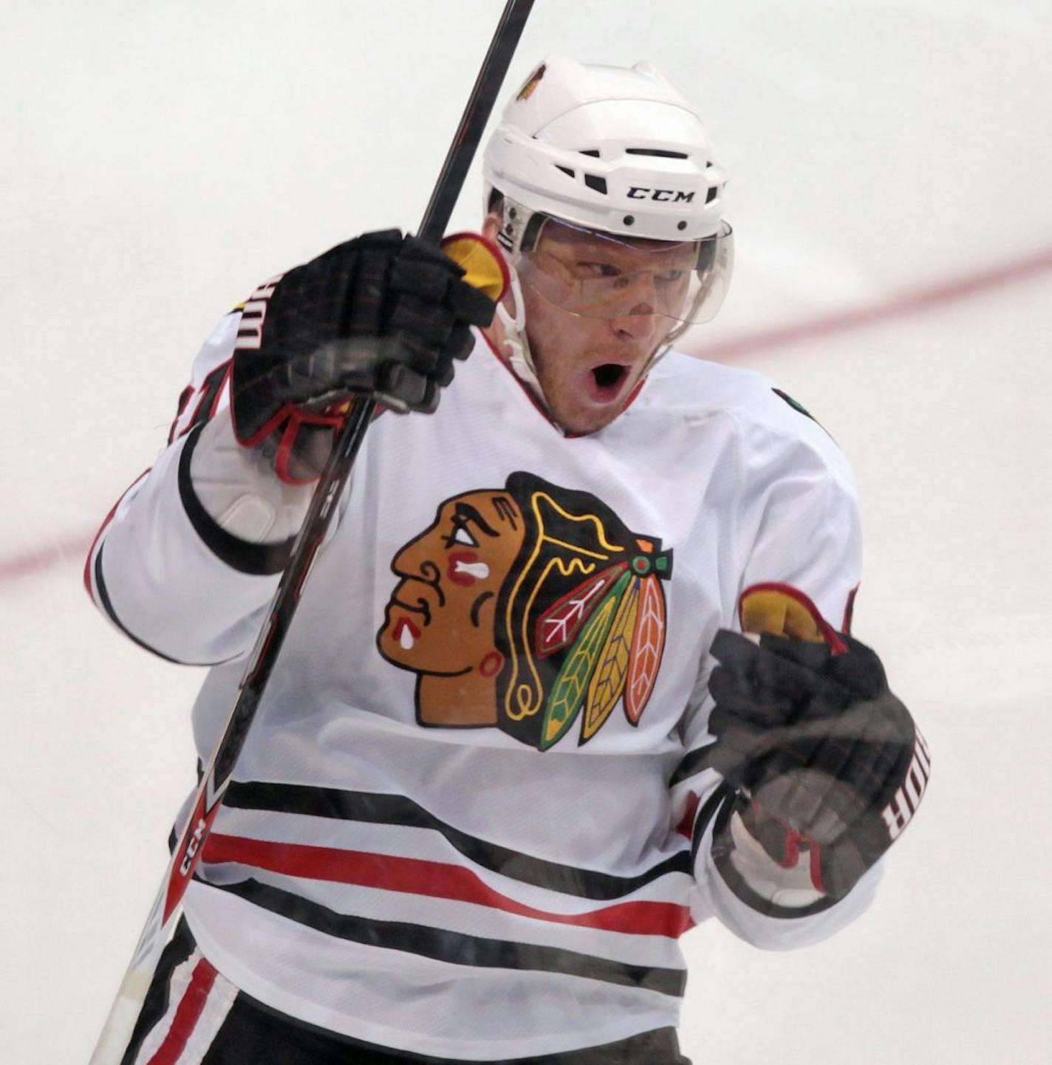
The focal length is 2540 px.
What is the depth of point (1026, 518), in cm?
300.5
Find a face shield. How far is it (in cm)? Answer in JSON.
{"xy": [629, 274], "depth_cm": 241.4}
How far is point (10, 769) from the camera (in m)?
3.09
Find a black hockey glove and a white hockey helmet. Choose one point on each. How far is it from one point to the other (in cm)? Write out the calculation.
Black hockey glove: pixel (815, 753), depth ≈ 230.1 cm
White hockey helmet: pixel (603, 183), depth ≈ 239.4 cm
Offset across the image ≈ 56.2 cm
Depth offset = 239.4 - 230.1 = 9.3 cm
Total distance = √(offset across the image² + depth offset²) = √(56.2² + 9.3²) = 57.0 cm
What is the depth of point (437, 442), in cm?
240.1
